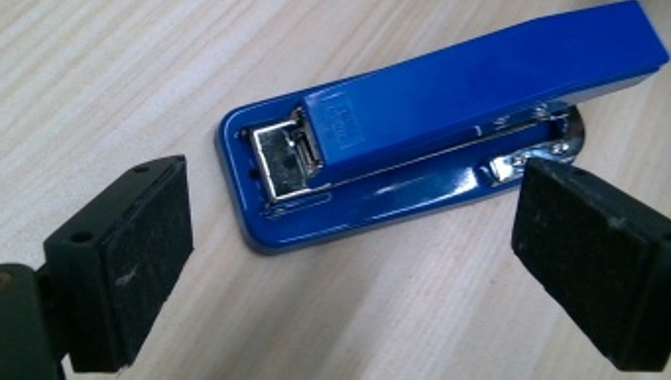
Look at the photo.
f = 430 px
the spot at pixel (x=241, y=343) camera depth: 130 millimetres.
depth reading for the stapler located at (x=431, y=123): 117 millimetres.
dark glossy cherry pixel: Can't see any dark glossy cherry.
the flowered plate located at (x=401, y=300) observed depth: Flowered plate not visible.
